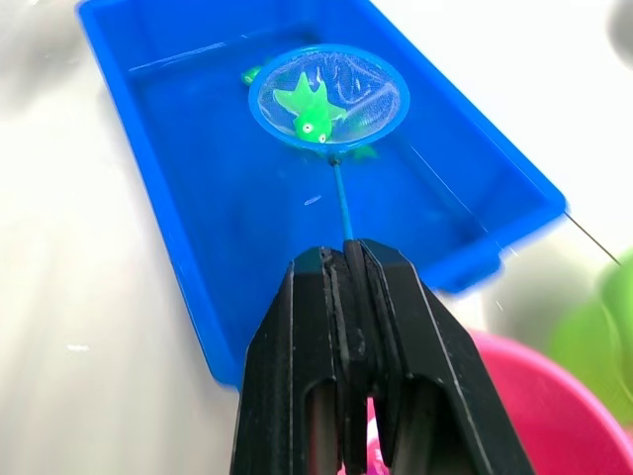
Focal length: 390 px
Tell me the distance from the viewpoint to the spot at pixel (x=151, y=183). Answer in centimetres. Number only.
20.3
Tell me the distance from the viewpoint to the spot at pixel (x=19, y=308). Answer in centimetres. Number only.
24.5
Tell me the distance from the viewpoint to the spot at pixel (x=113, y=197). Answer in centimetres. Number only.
28.2
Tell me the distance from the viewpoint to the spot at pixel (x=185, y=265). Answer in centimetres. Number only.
17.5
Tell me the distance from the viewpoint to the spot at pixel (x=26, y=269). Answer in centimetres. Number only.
25.8
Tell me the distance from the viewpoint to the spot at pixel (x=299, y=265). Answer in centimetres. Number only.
7.6
